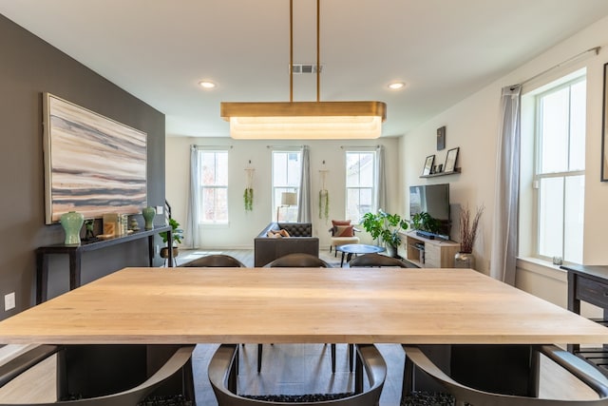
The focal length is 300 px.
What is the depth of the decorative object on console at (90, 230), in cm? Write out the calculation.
Edge pixels: (89, 219), (89, 239)
Physical size ≈ 20.8 cm
Size in the image = 239 - 219 = 20 px
Depth = focal length × physical size / size in the image = 300 × 20.8 / 20 = 312.0 cm
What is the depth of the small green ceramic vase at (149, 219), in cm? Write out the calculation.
Edge pixels: (148, 206), (148, 229)
Physical size ≈ 32.4 cm
Size in the image = 229 - 206 = 23 px
Depth = focal length × physical size / size in the image = 300 × 32.4 / 23 = 422.6 cm
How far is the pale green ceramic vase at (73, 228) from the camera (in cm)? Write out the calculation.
Edge pixels: (72, 211), (72, 245)
Physical size ≈ 31.0 cm
Size in the image = 245 - 211 = 34 px
Depth = focal length × physical size / size in the image = 300 × 31.0 / 34 = 273.5 cm
